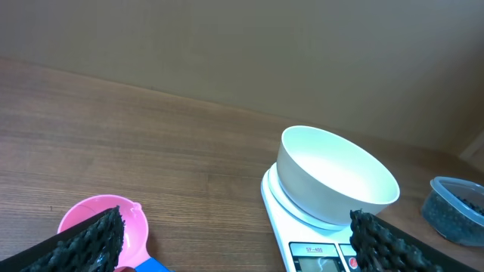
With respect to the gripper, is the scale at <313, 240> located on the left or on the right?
right
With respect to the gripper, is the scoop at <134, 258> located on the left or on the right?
left
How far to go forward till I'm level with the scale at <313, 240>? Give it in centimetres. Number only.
14.5
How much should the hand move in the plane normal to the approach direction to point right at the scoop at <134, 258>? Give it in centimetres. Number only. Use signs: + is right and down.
[-9.6, 12.1]
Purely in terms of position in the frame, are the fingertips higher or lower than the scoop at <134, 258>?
higher
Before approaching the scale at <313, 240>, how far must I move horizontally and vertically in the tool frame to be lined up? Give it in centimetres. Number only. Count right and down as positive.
[8.8, 17.7]
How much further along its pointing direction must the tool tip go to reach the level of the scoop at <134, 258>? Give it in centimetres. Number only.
7.7
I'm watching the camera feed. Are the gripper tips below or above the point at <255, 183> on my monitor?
below
